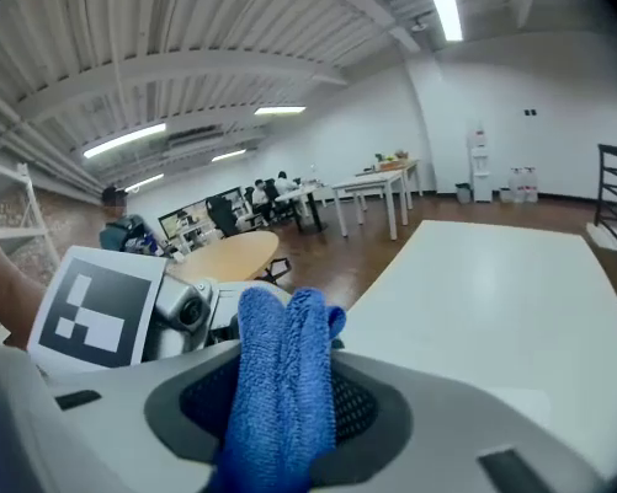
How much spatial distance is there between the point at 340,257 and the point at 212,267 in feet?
5.254

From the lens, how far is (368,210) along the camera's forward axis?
3.468 metres

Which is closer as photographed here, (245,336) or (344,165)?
(245,336)

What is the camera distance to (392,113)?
2963 millimetres

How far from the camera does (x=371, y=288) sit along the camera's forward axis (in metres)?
0.437

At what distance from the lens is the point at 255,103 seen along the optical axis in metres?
3.374

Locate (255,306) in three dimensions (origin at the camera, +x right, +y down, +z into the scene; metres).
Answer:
(-0.026, 0.031, 0.089)

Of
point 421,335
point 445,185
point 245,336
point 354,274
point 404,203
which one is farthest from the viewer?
point 445,185

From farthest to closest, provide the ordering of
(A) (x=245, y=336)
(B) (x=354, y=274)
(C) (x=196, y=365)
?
(B) (x=354, y=274) > (A) (x=245, y=336) > (C) (x=196, y=365)

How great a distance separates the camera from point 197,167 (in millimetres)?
4339

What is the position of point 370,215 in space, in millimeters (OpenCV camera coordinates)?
(1084, -536, 3214)

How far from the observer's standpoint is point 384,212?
3.170m

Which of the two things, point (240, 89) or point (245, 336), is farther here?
point (240, 89)

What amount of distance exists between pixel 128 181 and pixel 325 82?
551.0 cm

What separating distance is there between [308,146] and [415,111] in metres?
2.546

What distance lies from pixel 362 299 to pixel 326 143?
4.432 m

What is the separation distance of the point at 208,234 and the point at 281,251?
3068mm

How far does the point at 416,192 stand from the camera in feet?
11.286

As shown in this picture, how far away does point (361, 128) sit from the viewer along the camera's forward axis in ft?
11.271

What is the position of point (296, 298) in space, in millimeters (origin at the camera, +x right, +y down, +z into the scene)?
(-6, 26, 92)

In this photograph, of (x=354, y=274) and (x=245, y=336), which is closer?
(x=245, y=336)

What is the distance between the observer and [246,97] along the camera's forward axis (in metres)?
2.989

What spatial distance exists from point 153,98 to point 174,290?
347.8 centimetres
